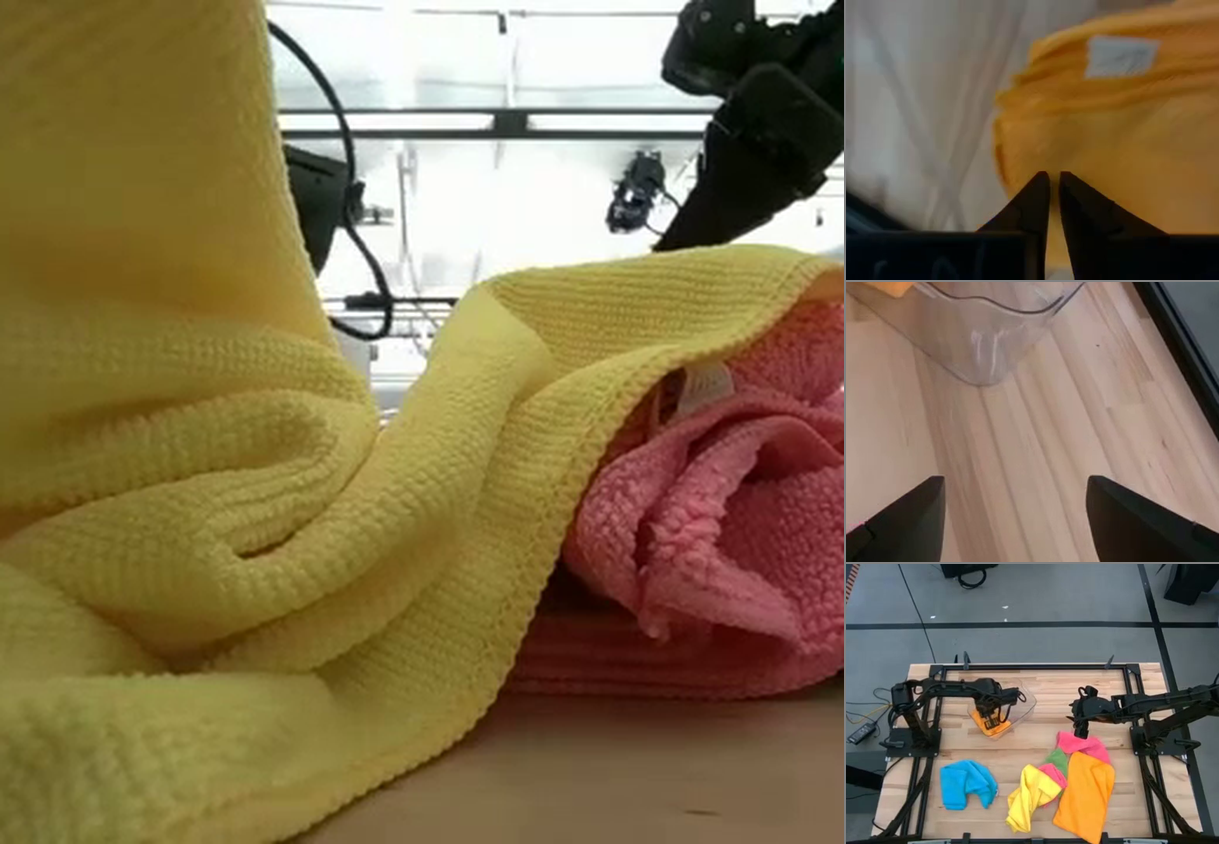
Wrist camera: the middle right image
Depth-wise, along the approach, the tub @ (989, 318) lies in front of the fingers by 0.28 m.
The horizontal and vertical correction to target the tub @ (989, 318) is 0.01 m left and 0.02 m up.
